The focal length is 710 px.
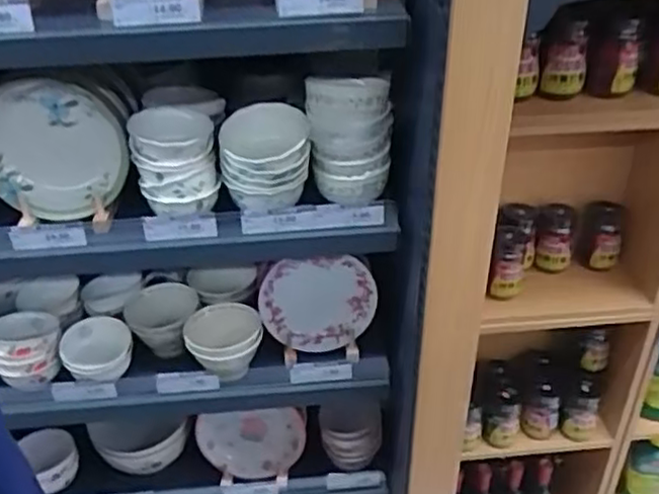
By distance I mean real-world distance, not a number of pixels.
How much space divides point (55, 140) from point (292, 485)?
0.80 m

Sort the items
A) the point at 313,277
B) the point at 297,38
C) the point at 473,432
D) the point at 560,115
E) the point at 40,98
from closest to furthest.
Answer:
the point at 297,38 < the point at 40,98 < the point at 560,115 < the point at 313,277 < the point at 473,432

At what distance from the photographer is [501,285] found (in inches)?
52.19

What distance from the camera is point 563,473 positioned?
172.4 centimetres

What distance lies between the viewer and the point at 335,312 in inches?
50.21

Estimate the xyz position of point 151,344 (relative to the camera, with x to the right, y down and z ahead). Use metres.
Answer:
(-0.313, 0.171, 1.238)

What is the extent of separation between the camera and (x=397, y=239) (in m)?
1.05

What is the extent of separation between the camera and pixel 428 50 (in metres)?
0.90

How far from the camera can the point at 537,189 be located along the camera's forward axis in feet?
4.67

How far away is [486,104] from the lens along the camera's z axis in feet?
2.98

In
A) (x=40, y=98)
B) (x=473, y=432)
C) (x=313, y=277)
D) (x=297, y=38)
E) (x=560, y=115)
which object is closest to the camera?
(x=297, y=38)

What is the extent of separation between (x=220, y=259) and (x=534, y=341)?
799 mm

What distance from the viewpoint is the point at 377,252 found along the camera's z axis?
107.7 cm

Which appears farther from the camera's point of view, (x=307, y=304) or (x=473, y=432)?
(x=473, y=432)

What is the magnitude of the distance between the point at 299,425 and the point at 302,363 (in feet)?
0.80

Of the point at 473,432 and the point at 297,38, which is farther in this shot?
the point at 473,432

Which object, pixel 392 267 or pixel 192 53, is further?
pixel 392 267

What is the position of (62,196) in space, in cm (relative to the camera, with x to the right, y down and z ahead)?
(-40.4, -7.6, 106.4)

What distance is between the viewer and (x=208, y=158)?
1017 mm

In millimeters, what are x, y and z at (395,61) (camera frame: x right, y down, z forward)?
(88, -250, 953)

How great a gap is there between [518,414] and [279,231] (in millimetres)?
739

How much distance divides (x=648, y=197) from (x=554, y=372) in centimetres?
44.8

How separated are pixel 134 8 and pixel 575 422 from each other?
1.20 meters
